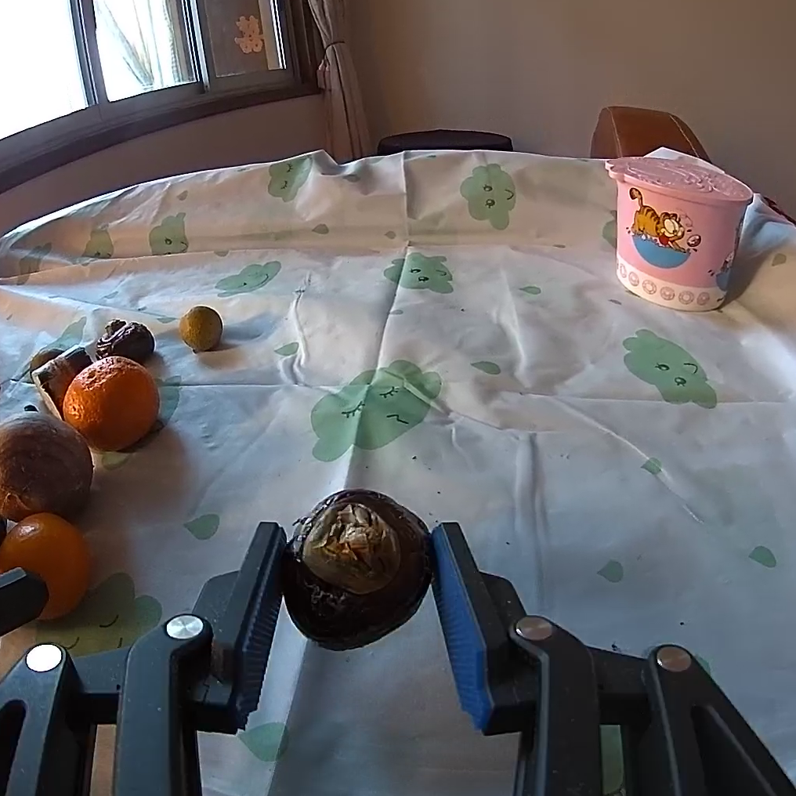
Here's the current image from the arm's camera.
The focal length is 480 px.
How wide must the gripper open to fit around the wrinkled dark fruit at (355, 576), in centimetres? 3.4 cm
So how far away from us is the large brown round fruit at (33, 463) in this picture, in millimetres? About 147 mm.
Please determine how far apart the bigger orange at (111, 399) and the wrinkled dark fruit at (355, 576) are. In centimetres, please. Somewhere around 14.2 cm.
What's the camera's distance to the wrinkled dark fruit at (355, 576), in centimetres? The wrinkled dark fruit at (355, 576) sits about 10.2 cm away.
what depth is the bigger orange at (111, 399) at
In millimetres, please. 188 mm from the camera.
